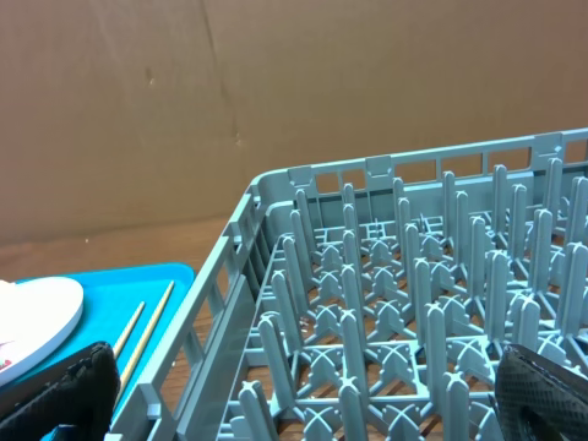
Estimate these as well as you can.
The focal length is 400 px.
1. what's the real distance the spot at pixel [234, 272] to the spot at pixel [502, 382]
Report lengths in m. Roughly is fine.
About 0.29 m.
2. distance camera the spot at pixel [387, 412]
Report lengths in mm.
I'd say 258 mm.
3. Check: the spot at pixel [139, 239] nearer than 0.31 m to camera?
No
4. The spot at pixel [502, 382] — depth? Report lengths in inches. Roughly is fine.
Close to 4 in.
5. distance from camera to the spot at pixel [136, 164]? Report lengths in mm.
Roughly 633 mm.
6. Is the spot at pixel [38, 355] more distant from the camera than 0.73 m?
No
